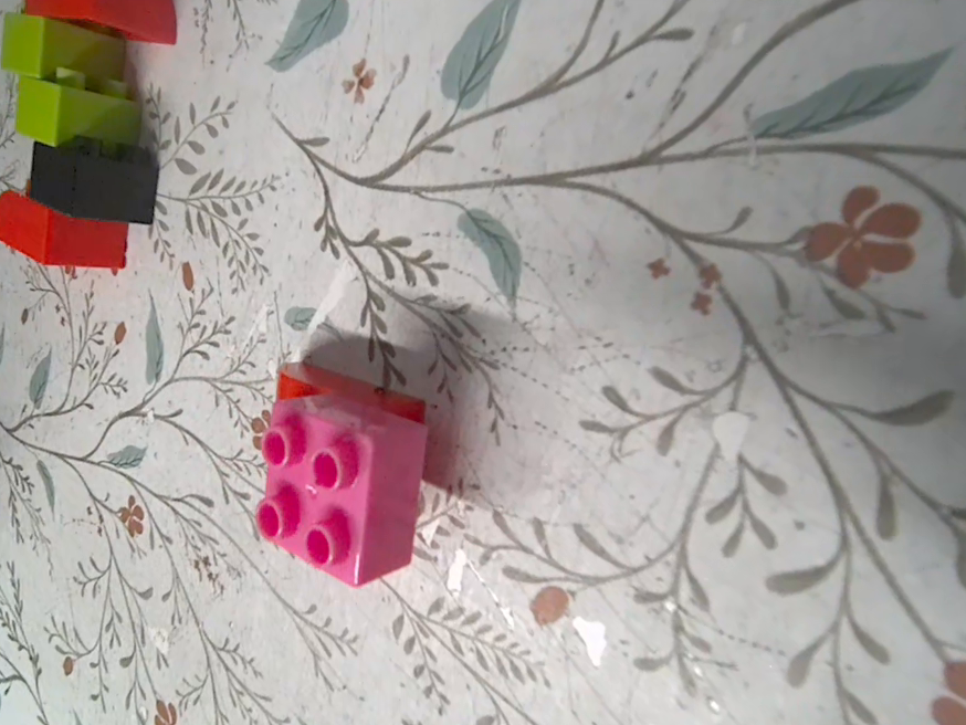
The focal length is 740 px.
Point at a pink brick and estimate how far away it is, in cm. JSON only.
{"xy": [342, 452], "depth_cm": 15.5}
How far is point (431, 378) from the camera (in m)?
0.19
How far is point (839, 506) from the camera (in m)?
0.13
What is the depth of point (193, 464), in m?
0.26
